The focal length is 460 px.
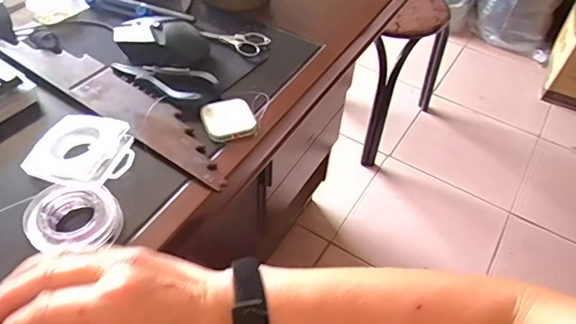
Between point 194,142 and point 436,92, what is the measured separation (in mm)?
1385

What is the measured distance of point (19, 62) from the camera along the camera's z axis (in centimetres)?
53.1

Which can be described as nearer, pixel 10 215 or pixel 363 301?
pixel 363 301

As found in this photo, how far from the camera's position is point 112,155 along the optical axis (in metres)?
0.439

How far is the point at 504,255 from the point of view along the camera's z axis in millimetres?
1316

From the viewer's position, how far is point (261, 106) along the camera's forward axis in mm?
509

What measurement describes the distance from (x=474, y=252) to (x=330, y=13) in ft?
2.768

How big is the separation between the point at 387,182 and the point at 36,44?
42.89 inches

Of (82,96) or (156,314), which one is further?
(82,96)

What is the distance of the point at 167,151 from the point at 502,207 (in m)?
1.199

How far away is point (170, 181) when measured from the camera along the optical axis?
452mm

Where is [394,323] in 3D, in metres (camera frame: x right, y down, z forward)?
(0.075, 0.114, 0.324)

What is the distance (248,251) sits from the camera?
1143mm

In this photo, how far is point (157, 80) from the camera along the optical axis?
520 millimetres

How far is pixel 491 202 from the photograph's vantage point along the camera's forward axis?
1.387 metres

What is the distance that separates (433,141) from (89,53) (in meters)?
1.219

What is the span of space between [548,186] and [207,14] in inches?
47.25

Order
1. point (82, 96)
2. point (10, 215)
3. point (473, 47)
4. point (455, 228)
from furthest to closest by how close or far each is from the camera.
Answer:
point (473, 47) > point (455, 228) > point (82, 96) > point (10, 215)

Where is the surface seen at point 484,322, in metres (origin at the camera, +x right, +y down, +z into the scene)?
(0.136, 0.111, 0.318)

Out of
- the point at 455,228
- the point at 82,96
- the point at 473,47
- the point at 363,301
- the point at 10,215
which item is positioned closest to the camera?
the point at 363,301

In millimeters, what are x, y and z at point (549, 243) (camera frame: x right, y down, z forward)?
(750, 234, 1317)

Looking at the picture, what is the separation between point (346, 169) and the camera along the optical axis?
57.97 inches

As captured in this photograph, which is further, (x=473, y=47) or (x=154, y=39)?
(x=473, y=47)
